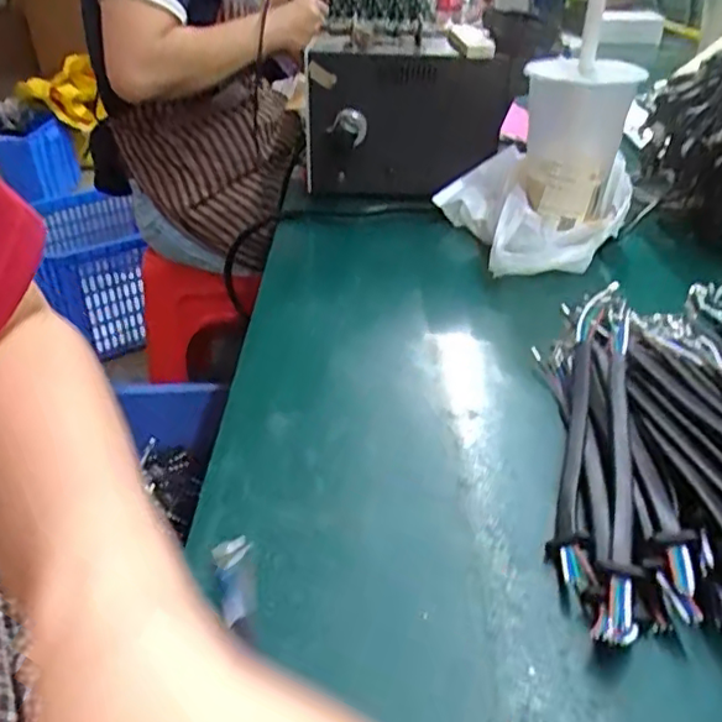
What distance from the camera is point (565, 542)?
0.31 meters

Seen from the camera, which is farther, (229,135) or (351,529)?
(229,135)

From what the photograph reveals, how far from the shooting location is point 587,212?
0.58m

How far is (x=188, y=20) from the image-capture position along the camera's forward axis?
0.87 metres

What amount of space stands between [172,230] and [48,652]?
0.99 metres

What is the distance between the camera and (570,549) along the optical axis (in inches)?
11.94

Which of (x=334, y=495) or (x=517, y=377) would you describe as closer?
(x=334, y=495)

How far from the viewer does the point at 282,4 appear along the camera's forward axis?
0.96 metres

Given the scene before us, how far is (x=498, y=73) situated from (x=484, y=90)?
0.02 m

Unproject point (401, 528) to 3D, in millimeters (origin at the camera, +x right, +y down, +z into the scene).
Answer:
(20, 82, 335)

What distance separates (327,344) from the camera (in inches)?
18.10

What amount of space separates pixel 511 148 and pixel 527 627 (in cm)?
47.5

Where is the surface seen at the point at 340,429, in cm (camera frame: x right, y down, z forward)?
(-1.2, 3.9, 38.9)

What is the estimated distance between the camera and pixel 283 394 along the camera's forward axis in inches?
16.02

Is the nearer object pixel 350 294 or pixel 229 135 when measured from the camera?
pixel 350 294

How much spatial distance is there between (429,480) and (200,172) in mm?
810

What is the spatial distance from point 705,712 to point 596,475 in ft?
0.38

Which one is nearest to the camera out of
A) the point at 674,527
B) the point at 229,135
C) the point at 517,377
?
the point at 674,527

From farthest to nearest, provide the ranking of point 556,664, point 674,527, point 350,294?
point 350,294
point 674,527
point 556,664

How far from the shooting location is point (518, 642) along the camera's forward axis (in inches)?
10.86

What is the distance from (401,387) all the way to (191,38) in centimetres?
65.8

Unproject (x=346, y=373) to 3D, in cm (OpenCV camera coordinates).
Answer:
(-0.9, 0.8, 43.0)

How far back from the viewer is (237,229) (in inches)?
42.15
